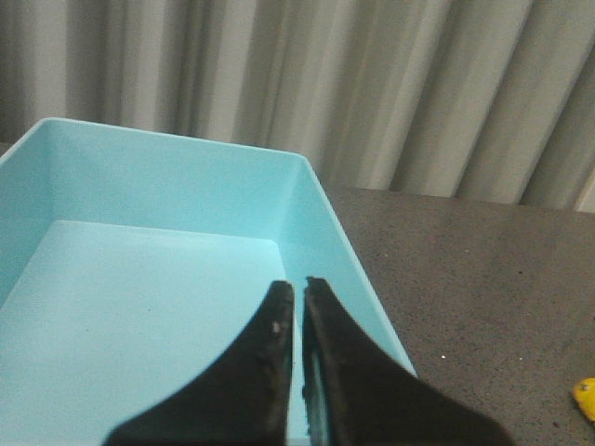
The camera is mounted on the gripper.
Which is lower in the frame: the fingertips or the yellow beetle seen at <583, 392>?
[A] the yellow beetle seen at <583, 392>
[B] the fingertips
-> A
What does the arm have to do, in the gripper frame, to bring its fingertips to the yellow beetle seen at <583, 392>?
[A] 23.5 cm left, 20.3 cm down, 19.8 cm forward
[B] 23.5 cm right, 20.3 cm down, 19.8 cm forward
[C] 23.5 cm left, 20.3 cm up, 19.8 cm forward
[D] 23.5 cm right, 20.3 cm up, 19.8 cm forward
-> B
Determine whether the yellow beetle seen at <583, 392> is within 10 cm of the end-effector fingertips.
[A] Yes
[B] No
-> B
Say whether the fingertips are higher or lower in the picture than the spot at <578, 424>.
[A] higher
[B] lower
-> A
